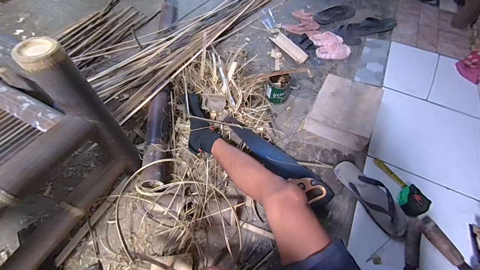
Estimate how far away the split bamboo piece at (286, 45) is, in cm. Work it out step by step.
Endpoints: (274, 34), (305, 61)
True size ≈ 21.9 cm
Size in pixels = sqrt((305 - 274)^2 + (61 - 34)^2) = 41 px
Focal length ≈ 220 px
Depth = focal length * true size / size in pixels = 220 * 21.9 / 41 = 117.5 cm
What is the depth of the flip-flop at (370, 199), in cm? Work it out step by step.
Endpoints: (344, 161), (405, 234)
True size ≈ 30.5 cm
Size in pixels = sqrt((405 - 344)^2 + (234 - 161)^2) = 95 px
Depth = focal length * true size / size in pixels = 220 * 30.5 / 95 = 70.6 cm
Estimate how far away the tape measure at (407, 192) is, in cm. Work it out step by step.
Endpoints: (373, 159), (427, 211)
True size ≈ 24.8 cm
Size in pixels = sqrt((427 - 373)^2 + (211 - 159)^2) = 75 px
Depth = focal length * true size / size in pixels = 220 * 24.8 / 75 = 72.7 cm
